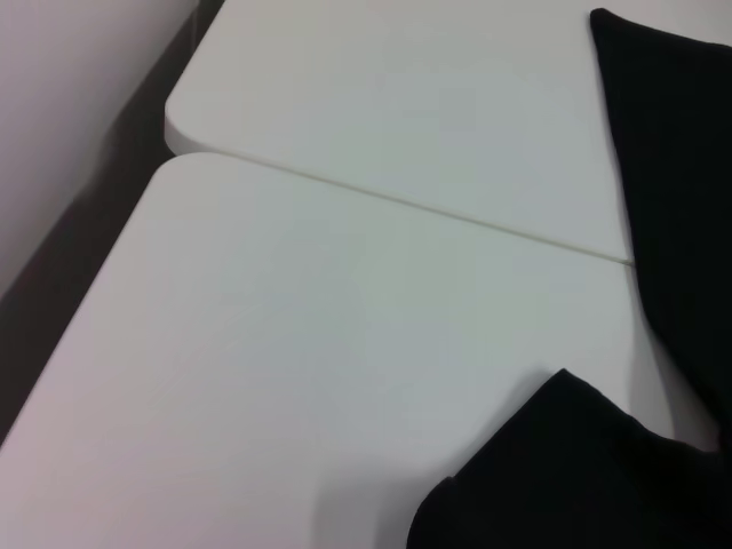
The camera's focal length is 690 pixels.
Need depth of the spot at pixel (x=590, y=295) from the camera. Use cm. ~34.6 cm
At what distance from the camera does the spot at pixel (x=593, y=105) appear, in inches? ~18.6 in
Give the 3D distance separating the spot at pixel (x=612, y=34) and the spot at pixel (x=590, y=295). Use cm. ~29.4 cm
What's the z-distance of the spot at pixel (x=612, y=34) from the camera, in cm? ~54.7 cm
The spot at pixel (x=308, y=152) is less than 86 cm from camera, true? Yep
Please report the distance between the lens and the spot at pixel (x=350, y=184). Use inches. ~14.1 in
